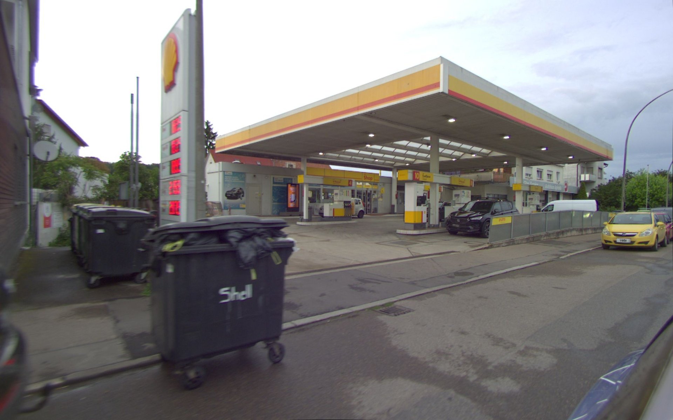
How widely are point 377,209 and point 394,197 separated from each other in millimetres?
2125

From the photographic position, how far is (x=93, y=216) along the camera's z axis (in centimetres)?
572

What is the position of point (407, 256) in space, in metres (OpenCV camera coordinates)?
(2.28, 1.46, 10.53)

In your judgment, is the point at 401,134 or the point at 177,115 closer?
the point at 177,115

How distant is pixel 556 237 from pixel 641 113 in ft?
55.6

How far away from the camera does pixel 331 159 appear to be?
28.3m

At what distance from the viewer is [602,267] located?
917 centimetres

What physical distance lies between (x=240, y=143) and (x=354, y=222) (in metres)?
8.51

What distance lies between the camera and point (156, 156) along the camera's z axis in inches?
360

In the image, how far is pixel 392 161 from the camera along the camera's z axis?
3334 cm

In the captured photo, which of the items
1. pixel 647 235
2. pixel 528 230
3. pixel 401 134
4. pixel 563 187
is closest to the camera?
pixel 647 235

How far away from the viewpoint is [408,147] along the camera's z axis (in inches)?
938

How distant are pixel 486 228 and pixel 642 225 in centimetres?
548

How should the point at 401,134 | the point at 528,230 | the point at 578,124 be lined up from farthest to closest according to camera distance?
the point at 578,124, the point at 401,134, the point at 528,230

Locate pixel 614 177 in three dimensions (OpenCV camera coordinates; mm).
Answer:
(42058, -4015, 51841)

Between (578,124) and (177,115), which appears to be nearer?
(177,115)

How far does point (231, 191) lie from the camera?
23.6 meters

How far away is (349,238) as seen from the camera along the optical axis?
47.1ft

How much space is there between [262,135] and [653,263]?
55.4 ft

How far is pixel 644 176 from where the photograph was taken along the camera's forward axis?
161ft

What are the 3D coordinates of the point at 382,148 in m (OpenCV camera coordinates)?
(3.72, -4.08, 25.61)

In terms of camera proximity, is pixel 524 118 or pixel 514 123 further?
pixel 514 123

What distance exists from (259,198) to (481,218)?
15.3 metres
